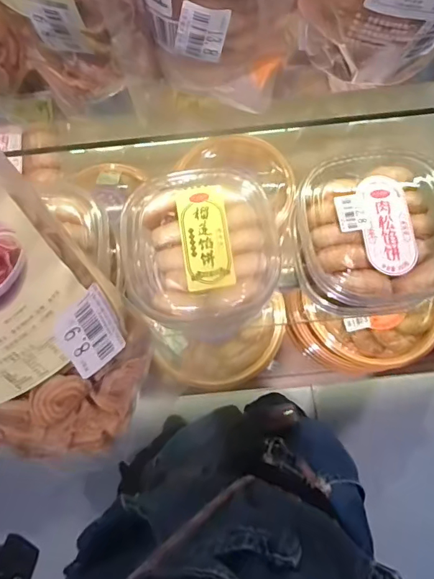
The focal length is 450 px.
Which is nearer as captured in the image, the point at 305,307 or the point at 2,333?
the point at 2,333

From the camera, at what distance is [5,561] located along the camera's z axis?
37.7 centimetres

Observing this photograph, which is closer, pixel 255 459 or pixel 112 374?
pixel 112 374

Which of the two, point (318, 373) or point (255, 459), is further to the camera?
point (318, 373)

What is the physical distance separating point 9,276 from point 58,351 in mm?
48

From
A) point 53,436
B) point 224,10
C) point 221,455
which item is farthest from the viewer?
point 221,455

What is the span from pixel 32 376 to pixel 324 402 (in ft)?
4.218

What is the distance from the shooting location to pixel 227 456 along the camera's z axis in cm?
50.4

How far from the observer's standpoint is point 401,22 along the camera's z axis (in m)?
0.257

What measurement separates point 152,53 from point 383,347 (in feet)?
2.026

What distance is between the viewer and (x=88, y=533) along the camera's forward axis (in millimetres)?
349

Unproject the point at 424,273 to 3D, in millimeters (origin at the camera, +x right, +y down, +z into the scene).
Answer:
(212, -18, 467)

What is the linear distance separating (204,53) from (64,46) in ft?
0.282

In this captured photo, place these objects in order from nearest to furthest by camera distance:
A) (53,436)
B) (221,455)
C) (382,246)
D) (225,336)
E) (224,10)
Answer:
(224,10), (53,436), (382,246), (221,455), (225,336)

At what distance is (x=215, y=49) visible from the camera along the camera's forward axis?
0.881 ft

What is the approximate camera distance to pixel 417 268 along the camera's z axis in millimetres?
469

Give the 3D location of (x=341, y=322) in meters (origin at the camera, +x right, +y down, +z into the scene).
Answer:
(0.201, 0.051, 0.746)

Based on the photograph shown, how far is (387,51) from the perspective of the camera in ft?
0.917

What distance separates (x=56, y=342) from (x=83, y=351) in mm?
17

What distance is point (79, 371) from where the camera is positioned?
0.242 m

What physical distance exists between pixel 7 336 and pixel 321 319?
612mm

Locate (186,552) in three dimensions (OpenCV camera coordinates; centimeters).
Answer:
(-2.0, 17.2, 32.1)

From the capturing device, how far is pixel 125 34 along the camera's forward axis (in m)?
0.250
